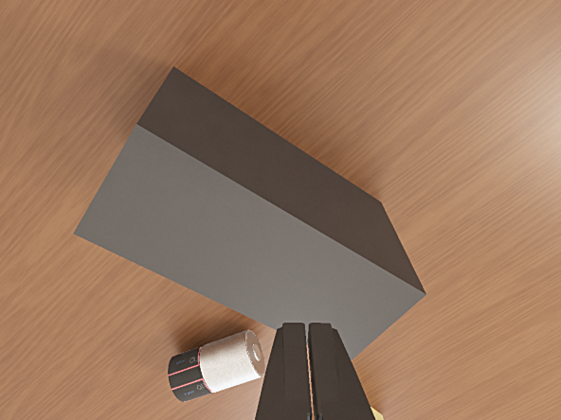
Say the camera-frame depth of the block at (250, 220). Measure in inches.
6.8 in
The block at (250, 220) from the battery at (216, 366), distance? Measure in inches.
6.4 in
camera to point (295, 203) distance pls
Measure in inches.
7.2 in
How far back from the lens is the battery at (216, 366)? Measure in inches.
11.7 in
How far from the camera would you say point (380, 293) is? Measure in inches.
7.8 in
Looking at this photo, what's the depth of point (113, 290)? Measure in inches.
11.6 in
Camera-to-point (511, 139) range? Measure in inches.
9.9 in
